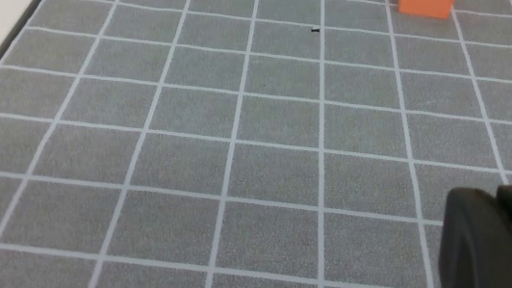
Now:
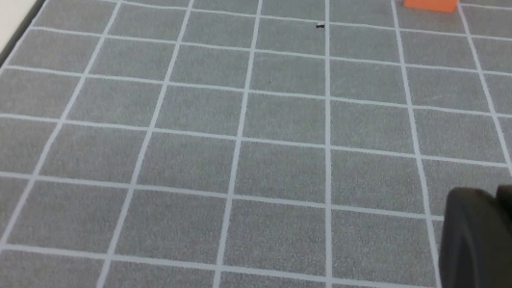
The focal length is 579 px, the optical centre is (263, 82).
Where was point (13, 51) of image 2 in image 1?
[8, 51]
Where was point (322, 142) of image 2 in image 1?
[316, 145]
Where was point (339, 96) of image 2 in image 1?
[333, 100]
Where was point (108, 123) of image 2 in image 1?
[102, 124]
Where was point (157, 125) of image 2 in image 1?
[151, 126]
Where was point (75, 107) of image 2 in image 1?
[69, 107]
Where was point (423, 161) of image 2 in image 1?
[416, 165]
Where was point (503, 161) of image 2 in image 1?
[495, 166]
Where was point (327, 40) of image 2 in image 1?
[322, 45]
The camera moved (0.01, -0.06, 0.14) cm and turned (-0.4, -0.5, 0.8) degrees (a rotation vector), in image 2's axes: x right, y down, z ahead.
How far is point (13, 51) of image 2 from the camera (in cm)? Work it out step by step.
In image 1: (8, 51)
Lens distortion: small
With the camera's turn undone = (8, 51) rotated by (0.4, 0.5, -0.8) degrees = (13, 51)
Disparity in x = 13 − 13 = 0 px, too small to triangulate
Depth ≈ 36.5 cm
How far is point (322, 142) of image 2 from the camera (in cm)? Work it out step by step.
In image 1: (316, 145)
Lens distortion: small
With the camera's turn undone = (316, 145) rotated by (0.4, 0.5, -0.8) degrees = (322, 140)
Disparity in y = 140 − 142 = -2 px, too small to triangulate
Depth ≈ 32.0 cm
